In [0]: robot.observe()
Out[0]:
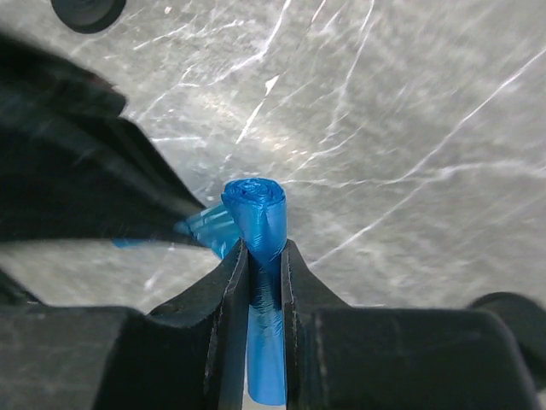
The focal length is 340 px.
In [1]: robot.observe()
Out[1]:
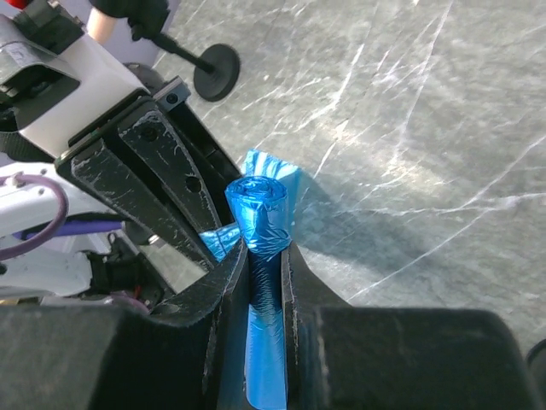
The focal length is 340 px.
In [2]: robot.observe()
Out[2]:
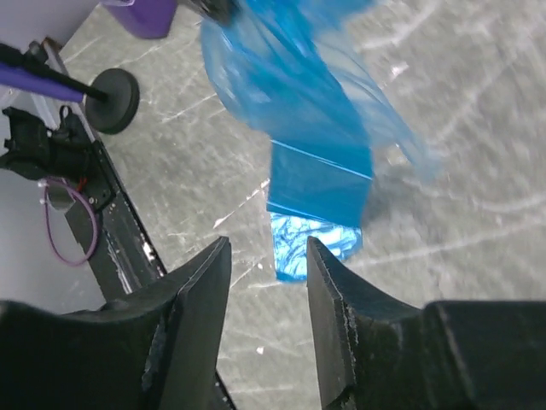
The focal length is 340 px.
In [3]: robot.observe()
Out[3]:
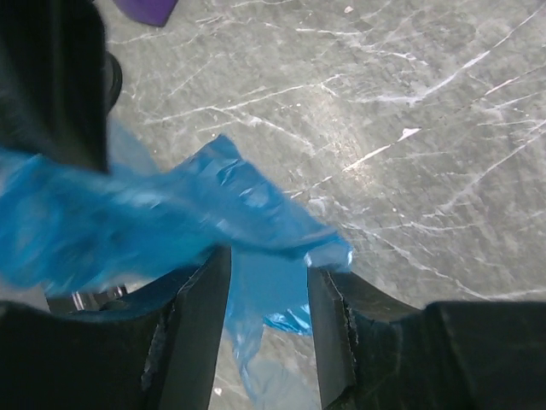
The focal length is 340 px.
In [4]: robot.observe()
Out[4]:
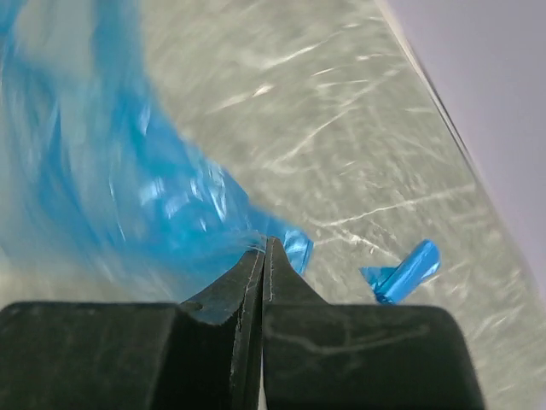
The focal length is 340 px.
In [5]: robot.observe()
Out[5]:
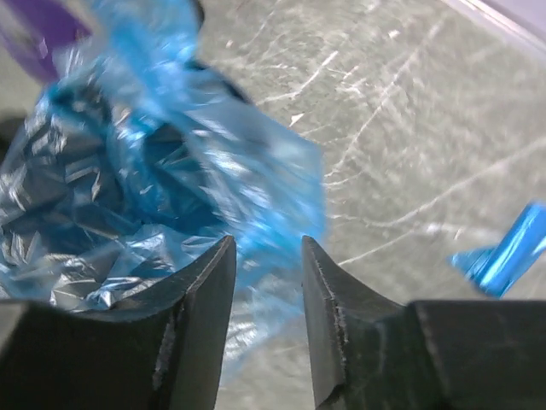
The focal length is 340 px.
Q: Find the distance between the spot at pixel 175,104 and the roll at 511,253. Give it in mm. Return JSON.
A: {"estimate_mm": 388}
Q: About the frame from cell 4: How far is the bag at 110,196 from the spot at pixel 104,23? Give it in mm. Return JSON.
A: {"estimate_mm": 206}
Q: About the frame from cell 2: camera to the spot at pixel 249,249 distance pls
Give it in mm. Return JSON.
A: {"estimate_mm": 450}
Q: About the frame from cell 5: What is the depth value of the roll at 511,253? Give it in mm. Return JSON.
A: {"estimate_mm": 377}
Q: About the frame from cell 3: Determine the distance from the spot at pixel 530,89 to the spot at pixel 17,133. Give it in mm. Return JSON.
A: {"estimate_mm": 450}
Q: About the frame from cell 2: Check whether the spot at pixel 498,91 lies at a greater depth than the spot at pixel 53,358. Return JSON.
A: {"estimate": true}
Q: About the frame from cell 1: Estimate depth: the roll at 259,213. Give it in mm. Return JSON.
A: {"estimate_mm": 121}
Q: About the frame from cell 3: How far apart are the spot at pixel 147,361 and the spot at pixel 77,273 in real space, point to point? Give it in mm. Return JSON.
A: {"estimate_mm": 40}
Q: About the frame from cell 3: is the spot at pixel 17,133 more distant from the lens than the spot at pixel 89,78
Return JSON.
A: {"estimate": false}
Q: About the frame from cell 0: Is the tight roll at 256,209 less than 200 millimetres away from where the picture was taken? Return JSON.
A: {"estimate": true}
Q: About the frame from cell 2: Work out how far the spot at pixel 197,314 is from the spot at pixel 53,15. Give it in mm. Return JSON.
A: {"estimate_mm": 794}
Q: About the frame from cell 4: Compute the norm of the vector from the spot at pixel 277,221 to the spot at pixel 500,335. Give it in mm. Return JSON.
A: {"estimate_mm": 406}
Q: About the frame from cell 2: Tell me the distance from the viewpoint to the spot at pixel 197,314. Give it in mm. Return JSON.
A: {"estimate_mm": 92}
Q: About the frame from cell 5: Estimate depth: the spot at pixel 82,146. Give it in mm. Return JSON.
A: {"estimate_mm": 233}
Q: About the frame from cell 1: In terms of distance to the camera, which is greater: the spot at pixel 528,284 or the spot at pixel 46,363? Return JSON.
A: {"estimate": "spot at pixel 528,284"}
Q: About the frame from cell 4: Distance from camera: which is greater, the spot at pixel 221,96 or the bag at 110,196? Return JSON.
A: {"estimate": "spot at pixel 221,96"}
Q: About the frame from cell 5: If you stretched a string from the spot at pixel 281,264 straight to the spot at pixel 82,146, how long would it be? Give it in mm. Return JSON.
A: {"estimate_mm": 163}
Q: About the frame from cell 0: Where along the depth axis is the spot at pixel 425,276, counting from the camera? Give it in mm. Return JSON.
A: {"estimate_mm": 384}
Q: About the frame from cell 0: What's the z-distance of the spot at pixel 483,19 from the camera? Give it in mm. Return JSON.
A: {"estimate_mm": 378}
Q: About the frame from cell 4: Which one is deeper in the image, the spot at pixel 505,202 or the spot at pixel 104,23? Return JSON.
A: {"estimate": "spot at pixel 505,202"}
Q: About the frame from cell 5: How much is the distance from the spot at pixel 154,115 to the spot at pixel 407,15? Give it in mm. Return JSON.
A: {"estimate_mm": 461}
